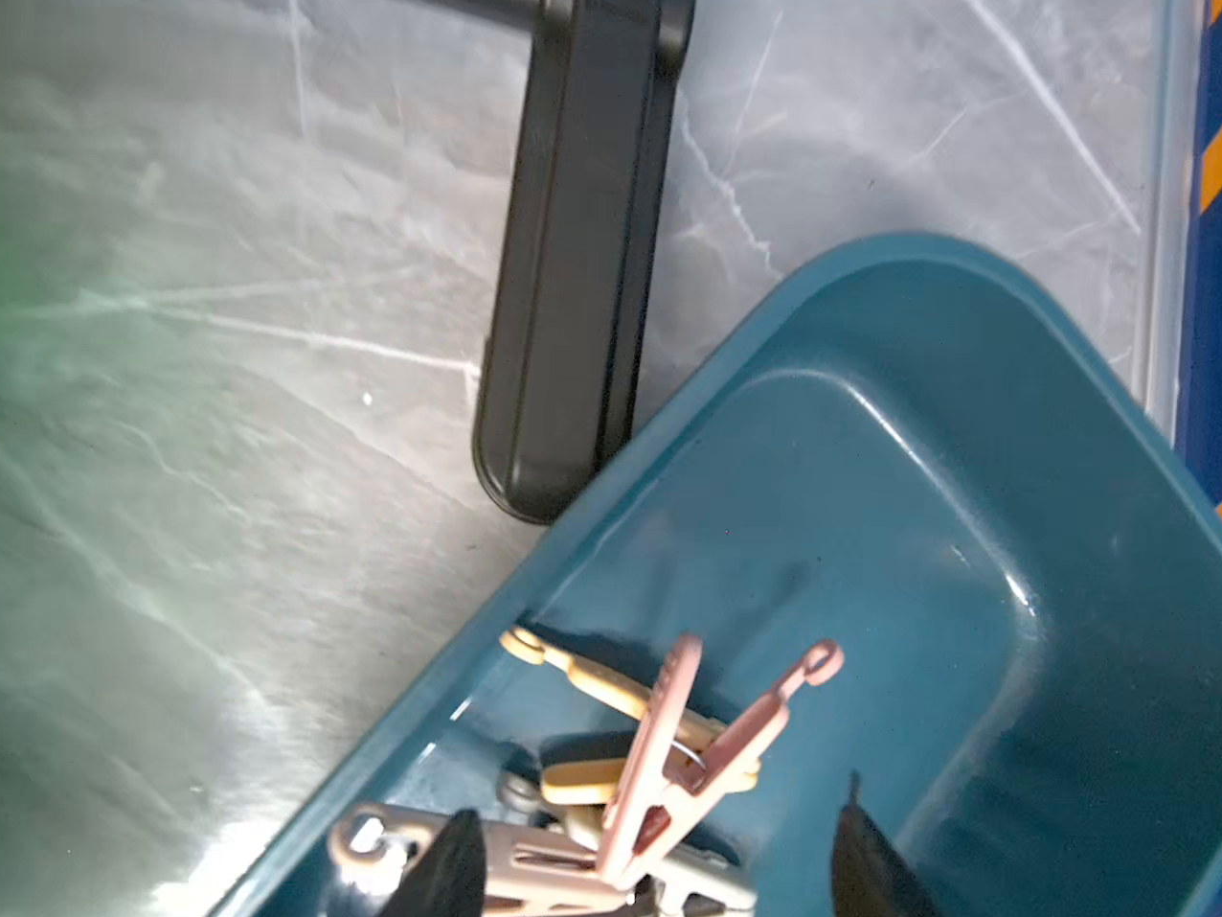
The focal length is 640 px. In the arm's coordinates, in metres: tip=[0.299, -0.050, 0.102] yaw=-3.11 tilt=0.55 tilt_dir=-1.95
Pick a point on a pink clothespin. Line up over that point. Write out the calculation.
Pink clothespin: pixel (669, 790)
Where the gripper would land: (596, 693)
Gap right in the image: about 0.016 m
Gap up in the image: about -0.020 m
Image right, in the arm's axes = (cos(yaw), sin(yaw)) = (cos(-3.11), sin(-3.11)) = (-1.000, -0.032)
Image up, in the arm's axes = (-sin(yaw), cos(yaw)) = (0.032, -1.000)
Move = gap right * image right + gap up * image up = 0.016 * (-1.000, -0.032) + (-0.020) * (0.032, -1.000) = (-0.017, 0.019) m
New position = tip + move = (0.299, -0.050) + (-0.017, 0.019) = (0.282, -0.031) m
Length of the move = sqrt((-0.017)^2 + 0.019^2) = 0.025 m
Lined up already (within 0.02 m)? 0.025 >= 0.02, so no
